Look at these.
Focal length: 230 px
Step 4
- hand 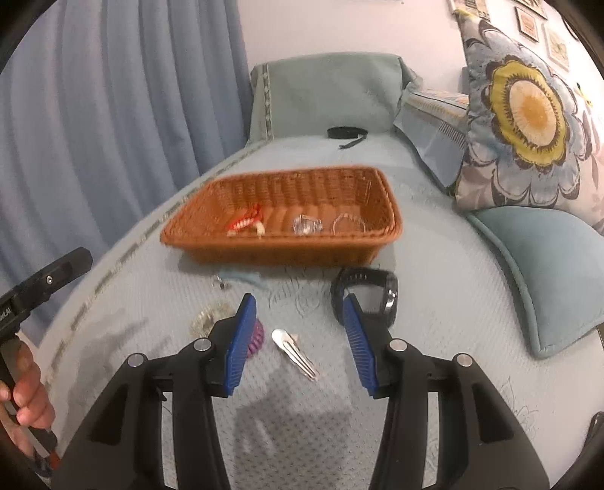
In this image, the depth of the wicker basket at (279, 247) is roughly 22.1 cm.
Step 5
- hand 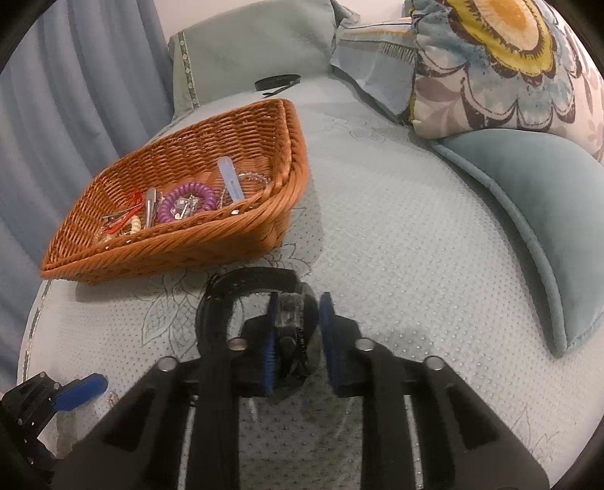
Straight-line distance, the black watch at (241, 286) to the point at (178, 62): 119.5 cm.
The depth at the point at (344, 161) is 23.9 cm.
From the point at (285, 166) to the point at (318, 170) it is 12.7 cm.
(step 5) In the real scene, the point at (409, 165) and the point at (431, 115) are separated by 7.4 cm, point to point.
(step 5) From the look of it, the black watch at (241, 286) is 12.6 cm from the camera.
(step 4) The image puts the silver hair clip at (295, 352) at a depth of 18.7 cm.
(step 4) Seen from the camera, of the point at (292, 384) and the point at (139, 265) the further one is the point at (139, 265).
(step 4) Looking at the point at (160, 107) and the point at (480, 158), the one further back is the point at (160, 107).
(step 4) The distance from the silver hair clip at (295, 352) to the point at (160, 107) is 87.9 cm.
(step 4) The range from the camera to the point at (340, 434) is 12.6 cm.
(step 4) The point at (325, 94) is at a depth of 96.7 cm.
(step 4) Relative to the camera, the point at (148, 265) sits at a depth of 32.0 cm.
